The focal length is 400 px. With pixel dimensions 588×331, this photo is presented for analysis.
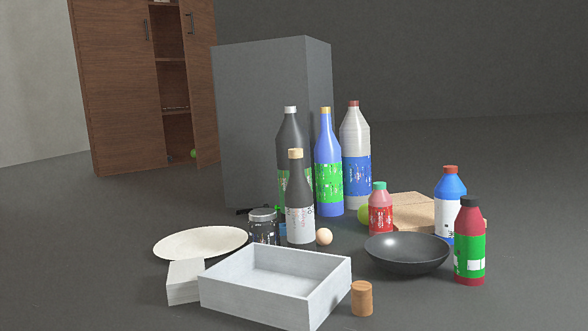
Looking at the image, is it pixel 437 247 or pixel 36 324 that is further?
pixel 437 247

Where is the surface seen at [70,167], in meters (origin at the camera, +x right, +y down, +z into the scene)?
(-1.347, 0.014, 2.385)

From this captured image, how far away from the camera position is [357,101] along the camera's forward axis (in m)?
1.124

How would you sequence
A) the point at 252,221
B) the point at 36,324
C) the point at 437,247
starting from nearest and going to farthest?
the point at 36,324 < the point at 437,247 < the point at 252,221

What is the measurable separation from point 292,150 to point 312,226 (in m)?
0.163

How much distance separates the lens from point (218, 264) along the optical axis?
2.279 ft

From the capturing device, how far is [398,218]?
981 mm

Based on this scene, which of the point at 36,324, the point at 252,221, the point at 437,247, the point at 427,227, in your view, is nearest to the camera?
the point at 36,324

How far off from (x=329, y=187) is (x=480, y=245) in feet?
1.578

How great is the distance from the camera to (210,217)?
1168 mm

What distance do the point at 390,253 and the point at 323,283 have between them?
0.840 feet

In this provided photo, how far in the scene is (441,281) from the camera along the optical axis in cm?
69.5

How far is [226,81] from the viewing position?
118.4 centimetres

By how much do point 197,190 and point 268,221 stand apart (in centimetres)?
78.9

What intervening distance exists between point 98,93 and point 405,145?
1.690 m

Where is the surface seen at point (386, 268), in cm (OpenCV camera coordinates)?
(16.7, 18.5, 71.3)

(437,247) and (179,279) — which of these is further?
(437,247)

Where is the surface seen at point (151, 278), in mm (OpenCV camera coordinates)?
(-282, 225, 785)

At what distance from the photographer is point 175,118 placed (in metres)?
2.357

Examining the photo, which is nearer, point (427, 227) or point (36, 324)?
point (36, 324)

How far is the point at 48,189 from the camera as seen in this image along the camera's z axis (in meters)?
1.763

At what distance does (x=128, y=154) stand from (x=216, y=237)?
1263 mm

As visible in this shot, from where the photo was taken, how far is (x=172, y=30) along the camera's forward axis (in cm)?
229.2
